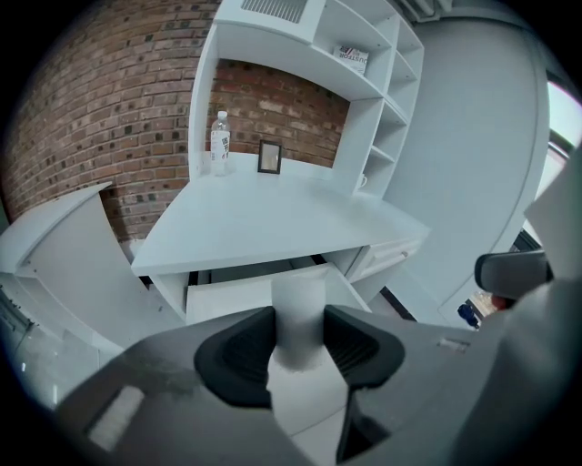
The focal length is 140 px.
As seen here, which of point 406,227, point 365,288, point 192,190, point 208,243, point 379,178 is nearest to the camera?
point 208,243

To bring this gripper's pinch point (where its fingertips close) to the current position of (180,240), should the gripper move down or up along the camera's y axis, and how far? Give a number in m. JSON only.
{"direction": "up", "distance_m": 0.043}

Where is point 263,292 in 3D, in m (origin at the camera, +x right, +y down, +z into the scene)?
(-0.066, 0.132, 0.284)

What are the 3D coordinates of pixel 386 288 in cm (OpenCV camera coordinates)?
(81.4, 49.1, 101.9)

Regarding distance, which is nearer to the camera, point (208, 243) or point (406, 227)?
point (208, 243)

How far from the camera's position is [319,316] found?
9.8cm

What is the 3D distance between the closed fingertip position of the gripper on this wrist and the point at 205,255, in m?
0.121

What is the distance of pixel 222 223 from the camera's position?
0.687 feet

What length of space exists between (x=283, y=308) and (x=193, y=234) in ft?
0.539

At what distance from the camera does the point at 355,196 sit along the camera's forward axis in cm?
61.9

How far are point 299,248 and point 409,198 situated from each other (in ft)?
3.786

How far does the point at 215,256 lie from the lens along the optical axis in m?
0.150

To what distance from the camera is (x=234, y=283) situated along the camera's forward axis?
250 millimetres

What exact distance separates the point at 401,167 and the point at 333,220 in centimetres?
107.4

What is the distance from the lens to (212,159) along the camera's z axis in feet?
1.300

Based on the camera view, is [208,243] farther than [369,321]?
Yes

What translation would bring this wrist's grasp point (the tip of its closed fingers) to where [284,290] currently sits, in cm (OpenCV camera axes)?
(-1.5, -0.9, -1.0)

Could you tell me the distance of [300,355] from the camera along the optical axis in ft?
0.300

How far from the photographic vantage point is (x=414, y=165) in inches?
30.58

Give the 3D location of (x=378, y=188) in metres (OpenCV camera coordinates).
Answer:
(0.543, -0.280, 0.766)

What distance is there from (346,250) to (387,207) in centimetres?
51.0

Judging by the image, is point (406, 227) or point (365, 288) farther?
point (365, 288)

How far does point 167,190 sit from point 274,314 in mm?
821

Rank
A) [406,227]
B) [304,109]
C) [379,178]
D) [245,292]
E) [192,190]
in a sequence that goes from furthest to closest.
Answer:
[379,178]
[304,109]
[406,227]
[192,190]
[245,292]

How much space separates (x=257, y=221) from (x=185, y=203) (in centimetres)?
16.7

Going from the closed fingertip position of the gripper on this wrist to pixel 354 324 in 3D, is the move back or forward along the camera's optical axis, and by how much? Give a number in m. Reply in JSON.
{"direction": "back", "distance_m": 0.040}

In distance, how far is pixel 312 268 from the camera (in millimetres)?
333
